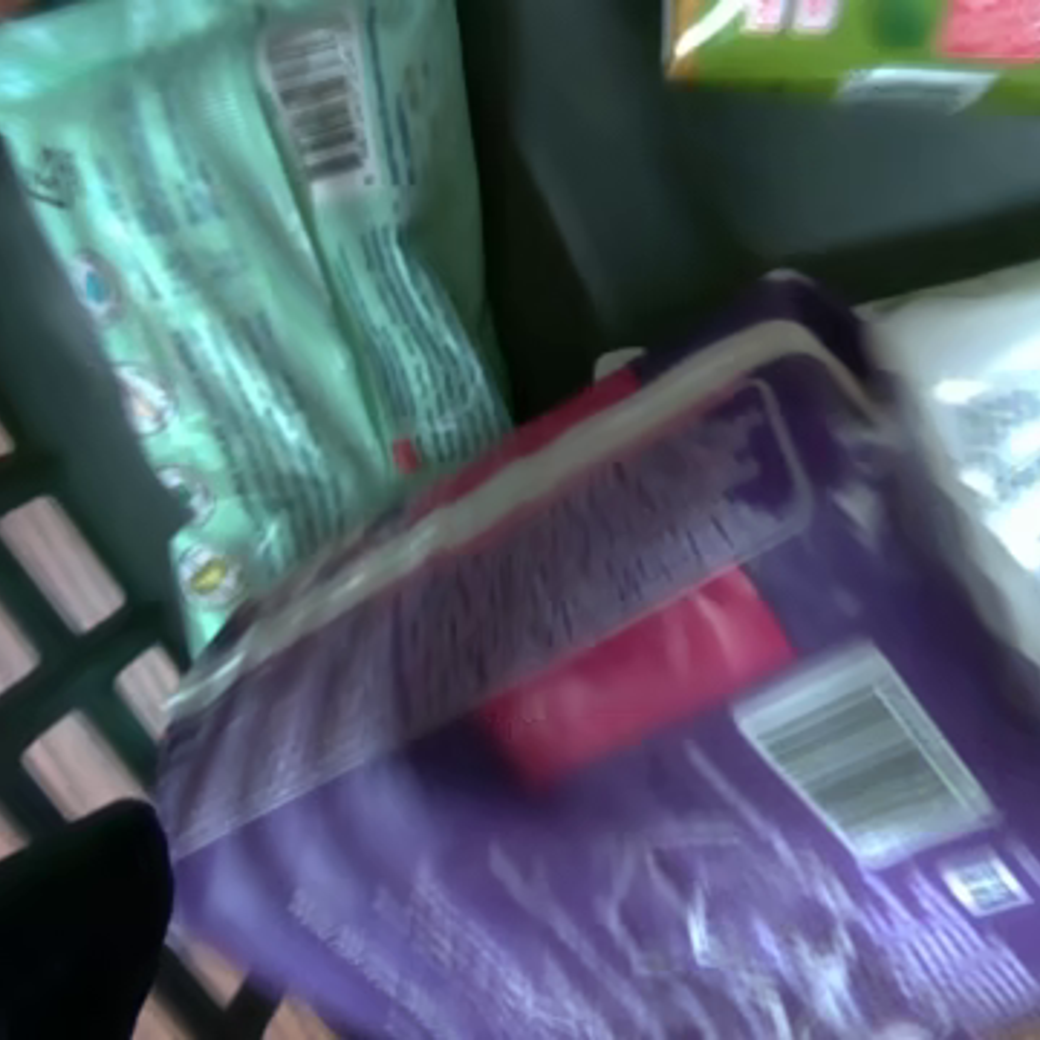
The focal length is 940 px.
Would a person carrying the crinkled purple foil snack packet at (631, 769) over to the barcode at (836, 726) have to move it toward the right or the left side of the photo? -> Right
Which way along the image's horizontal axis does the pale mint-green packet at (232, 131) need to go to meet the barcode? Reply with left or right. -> Right
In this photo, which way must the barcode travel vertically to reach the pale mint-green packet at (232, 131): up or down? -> Up
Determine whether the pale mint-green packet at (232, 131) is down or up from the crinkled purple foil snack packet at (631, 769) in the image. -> Up
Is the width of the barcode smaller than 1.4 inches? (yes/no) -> Yes
